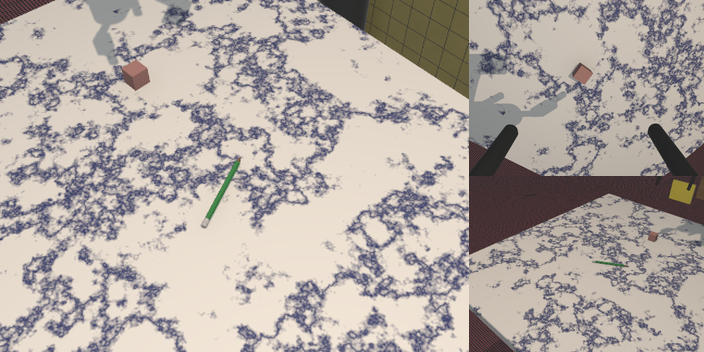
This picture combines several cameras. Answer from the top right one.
Operator: Checking: how far is point (543, 21) from my camera right now? I need it in inches.
Robot: 11.4 in
Operator: Which is the closer of the two, point (522, 164) or the block at (582, 73)?
Robot: the block at (582, 73)
Operator: How far are point (621, 16) and the block at (582, 73) from each other? I need it in inches.
Robot: 5.2 in
Operator: Check the photo: how much farther is point (590, 161) than point (621, 16)? I need it in inches.
Robot: 4.7 in
